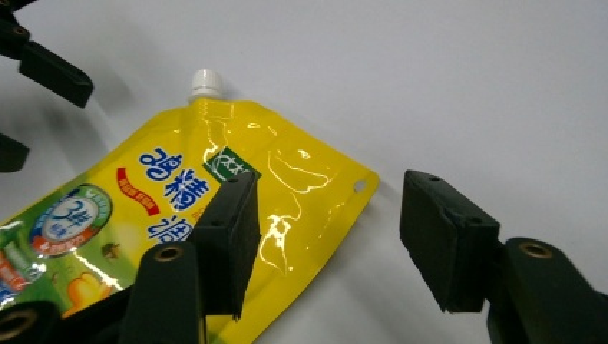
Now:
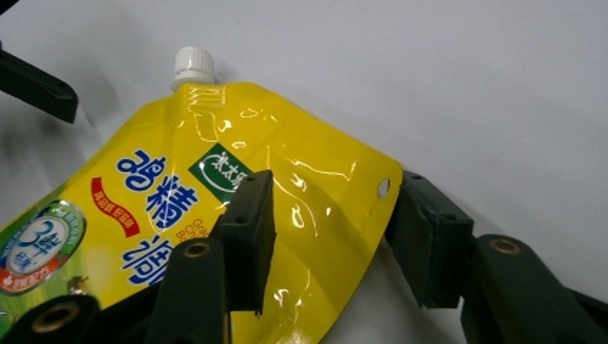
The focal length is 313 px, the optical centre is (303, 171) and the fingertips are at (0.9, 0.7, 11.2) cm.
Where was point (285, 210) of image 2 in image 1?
[280, 199]
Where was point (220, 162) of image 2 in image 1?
[228, 161]
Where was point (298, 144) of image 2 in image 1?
[291, 151]
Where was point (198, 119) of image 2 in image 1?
[210, 127]
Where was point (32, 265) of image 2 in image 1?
[67, 234]
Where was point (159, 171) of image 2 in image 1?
[176, 165]
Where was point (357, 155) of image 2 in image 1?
[338, 162]
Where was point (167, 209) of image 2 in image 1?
[182, 195]
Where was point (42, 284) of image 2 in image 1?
[78, 249]
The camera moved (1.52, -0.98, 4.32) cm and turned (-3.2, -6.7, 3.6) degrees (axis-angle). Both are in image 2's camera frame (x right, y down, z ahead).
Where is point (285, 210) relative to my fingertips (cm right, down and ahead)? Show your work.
In image 1: (280, 199)
Lens distortion: small
With the camera's turn undone = (280, 199) rotated by (3.2, 6.7, -3.6) degrees = (318, 182)
Disparity in x = 318 − 285 = 33 px
Pixels from centre = 318 − 303 = 15 px
Depth = (focal length × move right − pixels from centre × move ahead) ÷ disparity = (313 × 1.52 − 15 × 4.32) ÷ 33 = (475.76 − 64.8) ÷ 33 = 410.96 ÷ 33 = 12.5 cm
Right of the camera = (x − centre x) × depth ÷ focal length = (285 − 303) × 12.5 ÷ 313 = -0.7 cm
Down from the camera = (y − centre y) × depth ÷ focal length = (210 − 171) × 12.5 ÷ 313 = 1.6 cm
Offset = (right, down, depth) − fingertips = (-0.7, 1.6, 12.5) − (0.9, 0.7, 11.2) = (-1.6, 0.9, 1.3) cm
Would closing now pinch that exact spot? maybe
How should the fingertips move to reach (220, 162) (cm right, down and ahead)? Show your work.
In image 1: (228, 161)
Lens distortion: small
With the camera's turn undone = (228, 161) rotated by (3.2, 6.7, -3.6) degrees = (265, 147)
Disparity in x = 265 − 220 = 45 px
Pixels from centre = 265 − 303 = -38 px
Depth = (focal length × move right − pixels from centre × move ahead) ÷ disparity = (313 × 1.52 − (-38) × 4.32) ÷ 45 = (475.76 − (-164.16)) ÷ 45 = 639.92 ÷ 45 = 14.2 cm
Right of the camera = (x − centre x) × depth ÷ focal length = (220 − 303) × 14.2 ÷ 313 = -3.8 cm
Down from the camera = (y − centre y) × depth ÷ focal length = (162 − 171) × 14.2 ÷ 313 = -0.4 cm
Offset = (right, down, depth) − fingertips = (-3.8, -0.4, 14.2) − (0.9, 0.7, 11.2) = (-4.7, -1.1, 3.0) cm
Would closing now pinch that exact spot? no
